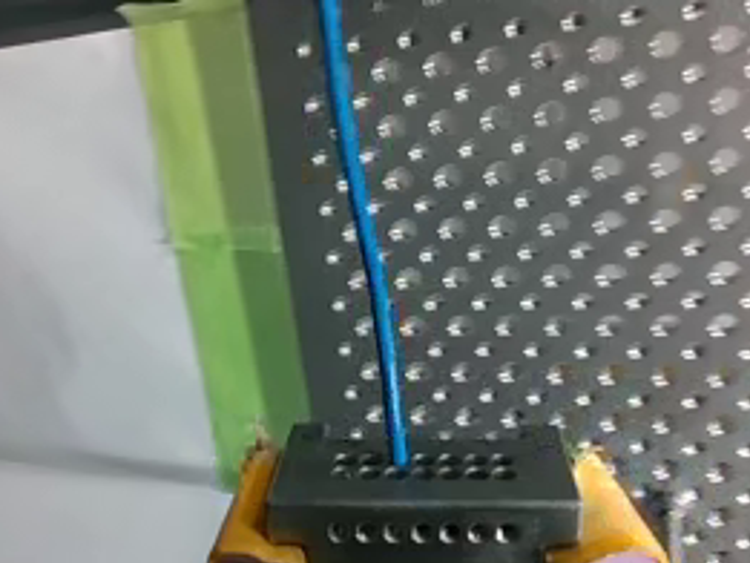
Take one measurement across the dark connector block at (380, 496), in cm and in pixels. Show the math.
Real span ≈ 4.3 cm
Edges: (268, 496), (576, 496)
Apparent span = 576 - 268 = 308 px
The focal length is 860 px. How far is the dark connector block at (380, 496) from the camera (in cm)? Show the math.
Distance = focal length × real span / apparent span = 860 × 4.3 / 308 = 12.0 cm
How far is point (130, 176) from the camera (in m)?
0.368
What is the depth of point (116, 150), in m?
0.367
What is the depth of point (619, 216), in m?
0.316
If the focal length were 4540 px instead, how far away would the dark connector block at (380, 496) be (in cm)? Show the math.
Distance = focal length × real span / apparent span = 4540 × 4.3 / 308 = 63.4 cm
